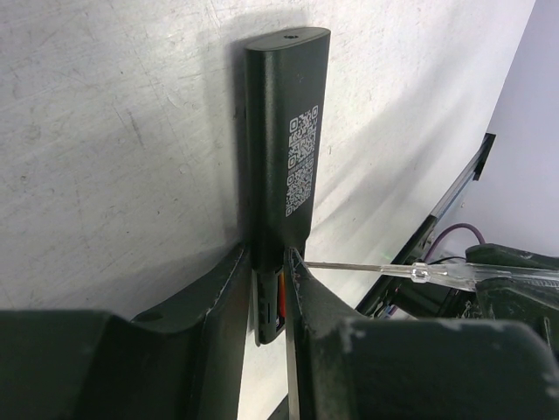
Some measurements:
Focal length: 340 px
[request] hey which is further back, the remote seen at (285, 131) or the spot at pixel (75, 87)
Format: JSON
[reply] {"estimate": "remote seen at (285, 131)"}
[request] Check which of the spot at pixel (240, 294) and the spot at pixel (291, 224) is farther from the camera. Format: JSON
[reply] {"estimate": "spot at pixel (291, 224)"}
[request] Compute the norm of the vector from the remote seen at (285, 131) to the spot at pixel (225, 55). [centimetres] Format: JSON
[reply] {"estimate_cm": 2.9}
[request] Could you tell me how far apart the spot at pixel (315, 155) and the spot at pixel (268, 294) really are, in centimetres? Format: JSON
[reply] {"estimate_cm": 6.7}
[request] Depth estimate for the spot at pixel (315, 155), please. [centimetres] Format: JSON
[reply] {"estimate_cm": 13.5}
